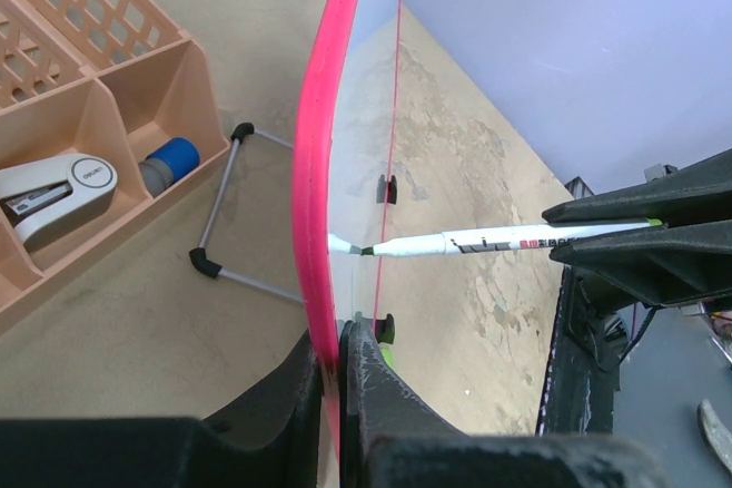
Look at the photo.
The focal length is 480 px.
distance gripper fingertips→the marker at pixel <518, 237> in m? Round it. Number only.
0.09
Left or right of the claw is the stapler at pixel <53, 191>?
left
I want to know how far the stapler at pixel <53, 191> is from the camera. Use m. Round it. Number only.
0.25
